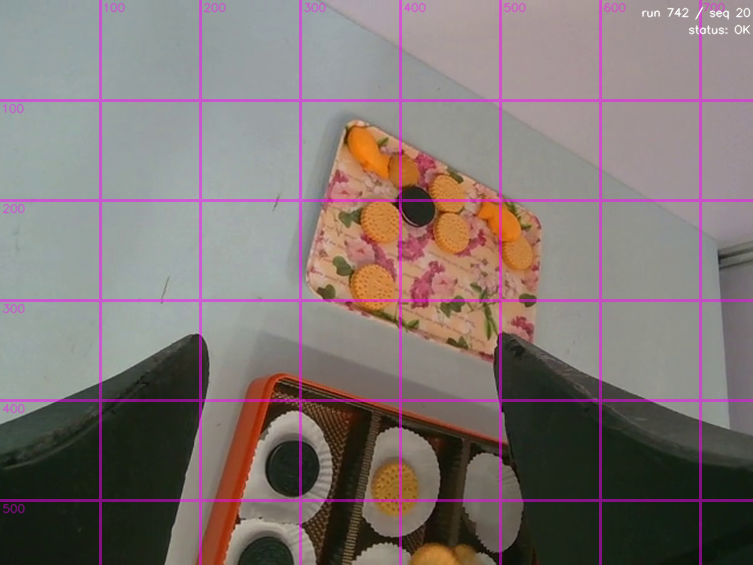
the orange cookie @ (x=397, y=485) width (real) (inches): 1.8
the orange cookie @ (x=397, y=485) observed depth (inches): 18.8
